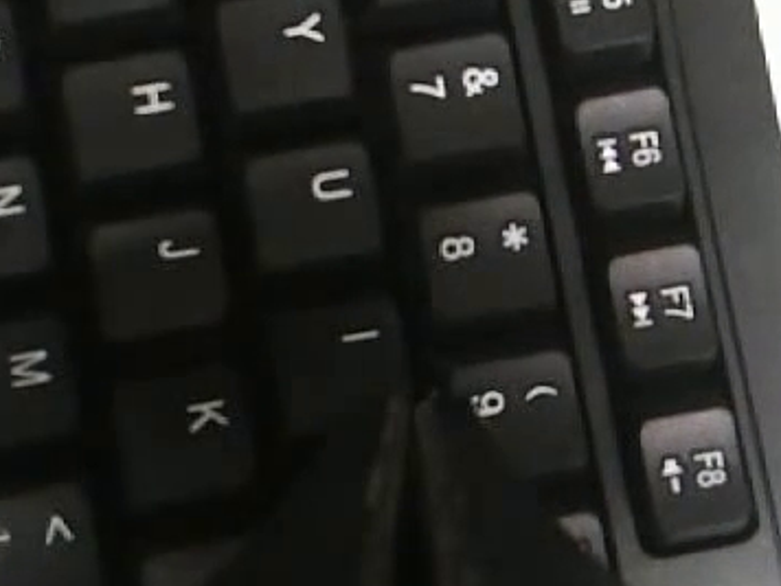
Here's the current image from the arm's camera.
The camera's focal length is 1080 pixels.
I want to know the distance between the gripper fingertips and the keyboard at (134,117). Answer: approx. 5.7 cm
